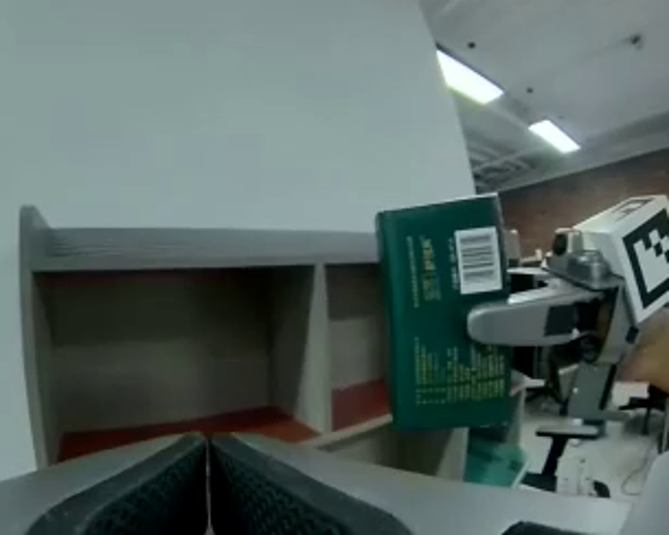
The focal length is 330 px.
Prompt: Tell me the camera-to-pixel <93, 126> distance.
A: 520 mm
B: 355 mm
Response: B

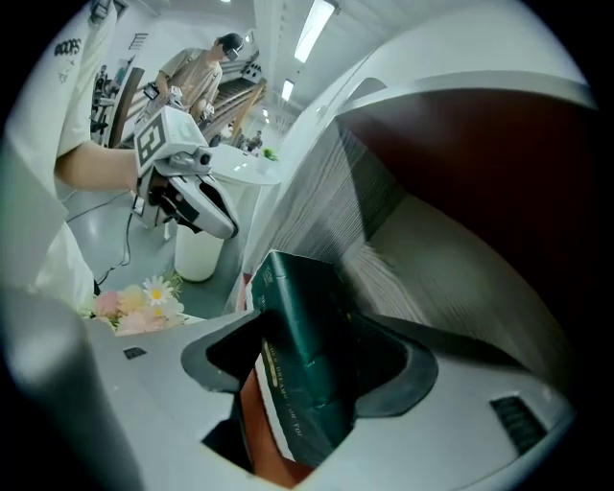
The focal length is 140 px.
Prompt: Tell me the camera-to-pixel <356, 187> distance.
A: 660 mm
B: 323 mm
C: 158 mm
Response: C

